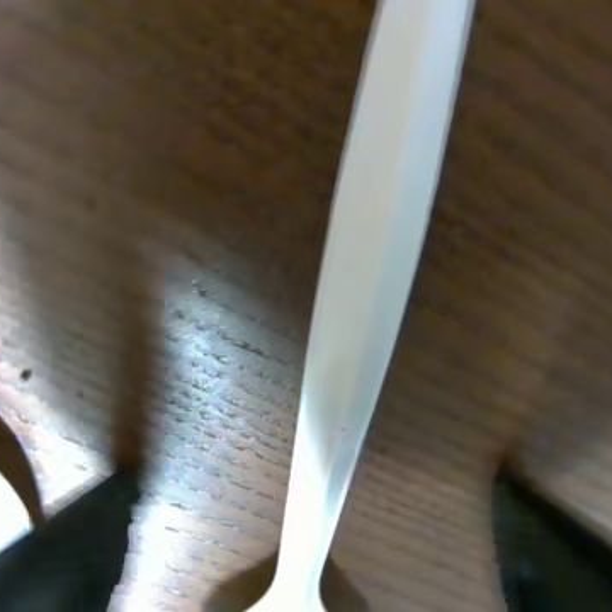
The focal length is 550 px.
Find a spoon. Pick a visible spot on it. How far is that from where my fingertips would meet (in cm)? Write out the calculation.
Where the fingertips would meet: at (299, 502), depth ≈ 9.5 cm
Spoon: at (393, 153), depth ≈ 6.4 cm
Forward = object depth - fingertip depth = 6.4 - 9.5 = -3.1 cm
Right of the fingertips ≈ 1.1 cm
Down from the fingertips ≈ -5.1 cm
Straight-line distance = √(forward² + right² + down²) = √((-3.1)² + 1.1² + (-5.1)²) = 6.1 cm
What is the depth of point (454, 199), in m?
0.067
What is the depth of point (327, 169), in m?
0.065
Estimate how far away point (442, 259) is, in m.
0.071
